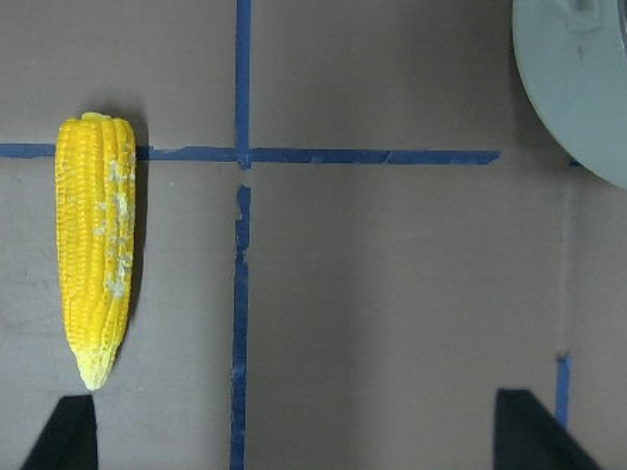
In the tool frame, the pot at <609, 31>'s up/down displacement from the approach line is 112mm up.
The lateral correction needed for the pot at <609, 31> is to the right.
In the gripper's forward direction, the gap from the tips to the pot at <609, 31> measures 202mm.
